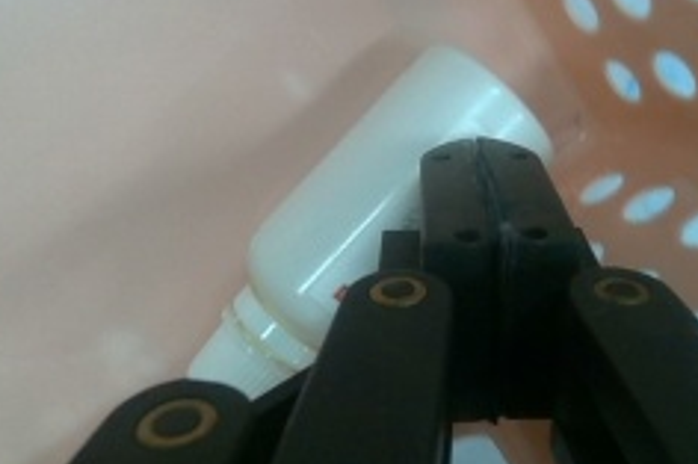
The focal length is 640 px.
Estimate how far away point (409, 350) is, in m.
0.07
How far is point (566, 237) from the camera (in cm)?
7.8
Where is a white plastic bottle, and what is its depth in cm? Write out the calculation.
Position in the image: (448, 101)
Endpoints: (200, 353), (504, 90)
Size in the image = √((504 - 200)² + (353 - 90)²) = 402 px
Physical size ≈ 7.0 cm
Depth = focal length × physical size / size in the image = 640 × 7.0 / 402 = 11.1 cm
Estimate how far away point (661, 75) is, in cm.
10.5
